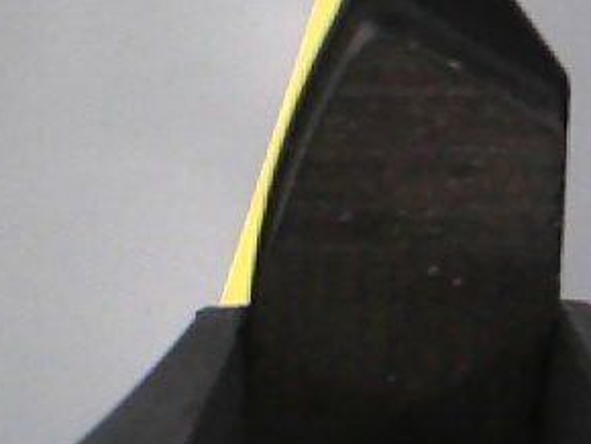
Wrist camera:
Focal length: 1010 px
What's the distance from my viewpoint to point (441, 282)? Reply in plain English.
Depth: 0.15 meters.

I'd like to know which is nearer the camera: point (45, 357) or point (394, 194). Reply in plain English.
Point (394, 194) is closest.

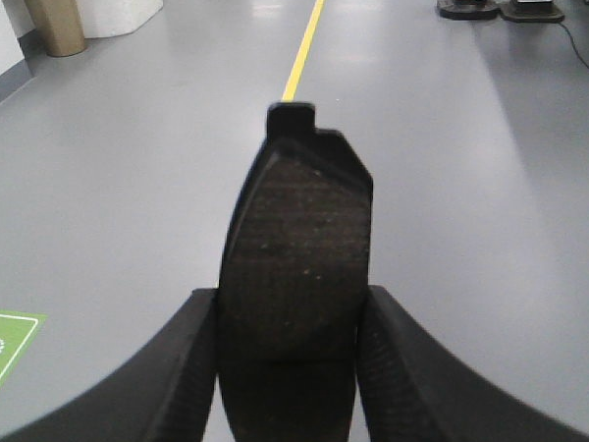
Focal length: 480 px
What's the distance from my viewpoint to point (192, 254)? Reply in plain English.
Depth: 1.56 meters.

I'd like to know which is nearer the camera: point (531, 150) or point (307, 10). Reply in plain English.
Point (531, 150) is closest.

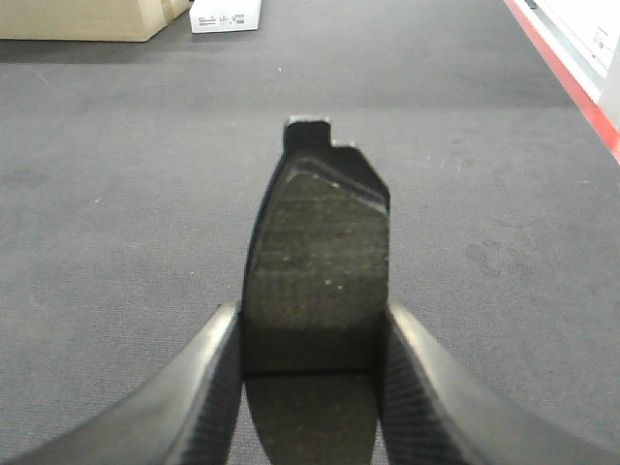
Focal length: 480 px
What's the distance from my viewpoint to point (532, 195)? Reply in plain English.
Depth: 0.52 meters.

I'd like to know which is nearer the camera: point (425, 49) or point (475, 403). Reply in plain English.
Point (475, 403) is closest.

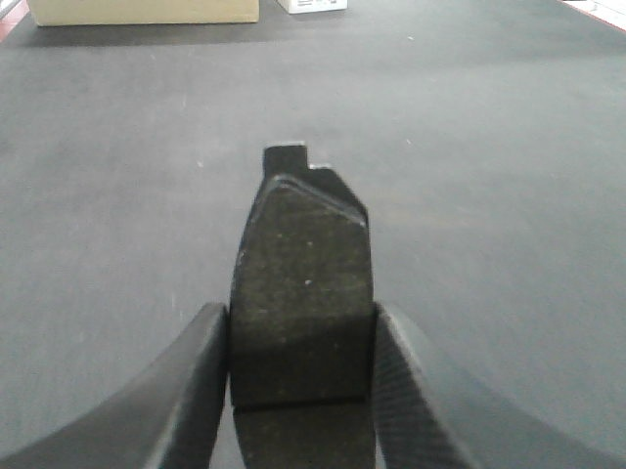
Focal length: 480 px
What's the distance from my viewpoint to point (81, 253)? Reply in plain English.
Depth: 0.47 meters.

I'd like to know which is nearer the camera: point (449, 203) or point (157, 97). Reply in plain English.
Point (449, 203) is closest.

